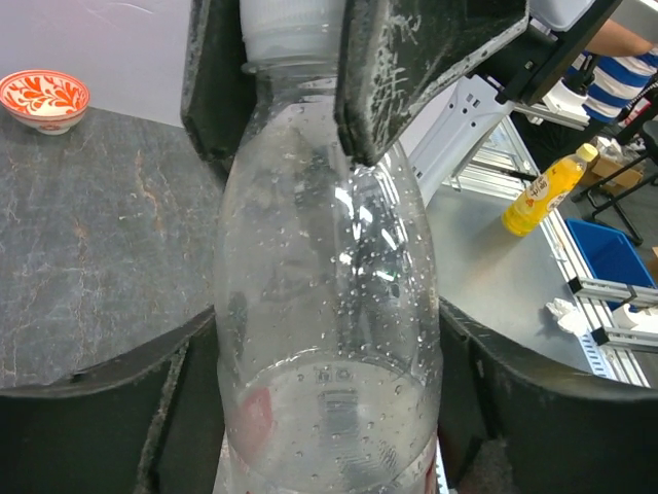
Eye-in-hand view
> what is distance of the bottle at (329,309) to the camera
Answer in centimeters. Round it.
Approximately 9 centimeters.
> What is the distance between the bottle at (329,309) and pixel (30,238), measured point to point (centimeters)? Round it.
It comes to 58 centimeters.
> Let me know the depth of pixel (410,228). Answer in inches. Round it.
It's about 4 inches away.
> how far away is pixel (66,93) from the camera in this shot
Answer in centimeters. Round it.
64 centimeters.
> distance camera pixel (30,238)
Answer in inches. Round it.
20 inches from the camera.
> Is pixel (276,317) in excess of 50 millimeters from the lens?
Yes.
